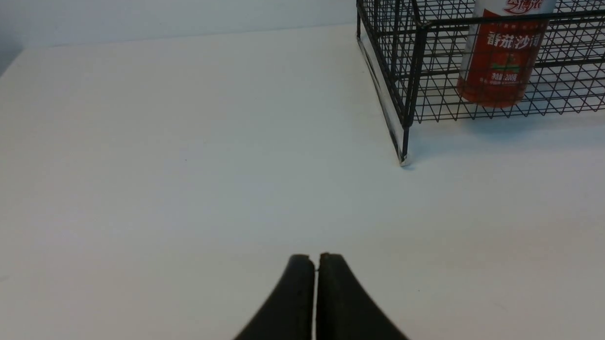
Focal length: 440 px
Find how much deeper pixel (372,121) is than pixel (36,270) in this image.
About 4.4 inches

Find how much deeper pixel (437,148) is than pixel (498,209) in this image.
About 2.1 inches

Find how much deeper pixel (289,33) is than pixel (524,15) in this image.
About 10.1 inches

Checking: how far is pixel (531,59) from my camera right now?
About 12.9 inches

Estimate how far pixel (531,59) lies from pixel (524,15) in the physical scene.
About 1.8 inches

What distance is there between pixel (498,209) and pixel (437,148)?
About 3.0 inches

